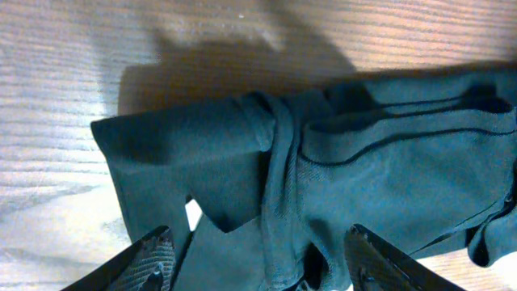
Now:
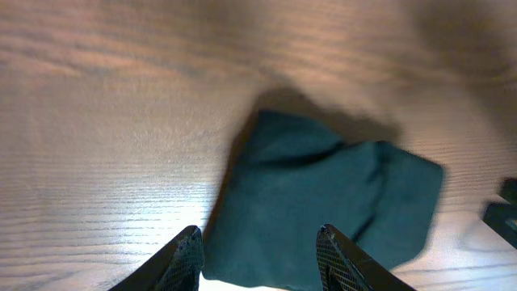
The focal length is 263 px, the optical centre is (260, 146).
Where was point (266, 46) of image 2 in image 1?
out of view
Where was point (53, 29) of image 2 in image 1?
out of view
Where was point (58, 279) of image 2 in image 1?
[69, 194]
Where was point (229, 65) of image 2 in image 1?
out of view
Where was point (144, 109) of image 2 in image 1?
out of view
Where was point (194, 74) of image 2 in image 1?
out of view
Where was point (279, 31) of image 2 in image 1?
out of view
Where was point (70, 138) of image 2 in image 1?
out of view
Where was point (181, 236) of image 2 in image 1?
on the gripper
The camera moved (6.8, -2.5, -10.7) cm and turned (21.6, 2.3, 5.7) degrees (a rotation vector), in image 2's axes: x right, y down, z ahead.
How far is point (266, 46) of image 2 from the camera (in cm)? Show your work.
In image 1: out of view, so can't triangulate
Depth ≈ 27.1 cm
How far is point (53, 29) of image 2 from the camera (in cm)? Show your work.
In image 1: out of view, so can't triangulate
Depth ≈ 22.5 cm
